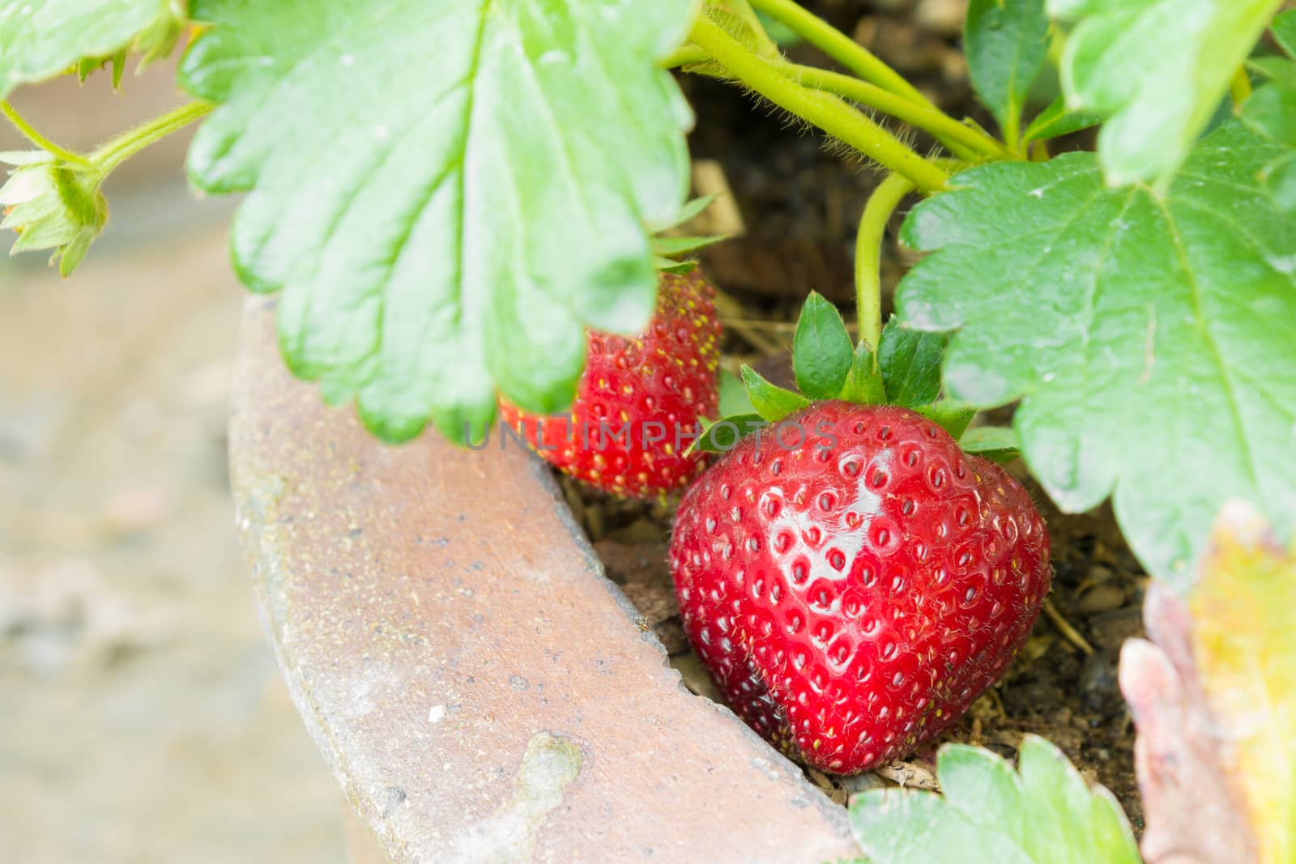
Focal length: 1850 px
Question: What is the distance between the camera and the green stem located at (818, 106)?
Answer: Roughly 16.8 cm.

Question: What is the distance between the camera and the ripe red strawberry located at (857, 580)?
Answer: Roughly 16.1 cm.

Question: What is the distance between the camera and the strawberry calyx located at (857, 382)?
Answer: Roughly 16.8 cm.

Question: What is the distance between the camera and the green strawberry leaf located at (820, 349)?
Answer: Roughly 16.9 cm.

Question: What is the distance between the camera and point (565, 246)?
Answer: Roughly 13.8 cm.

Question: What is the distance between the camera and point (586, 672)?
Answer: Roughly 16.4 cm.

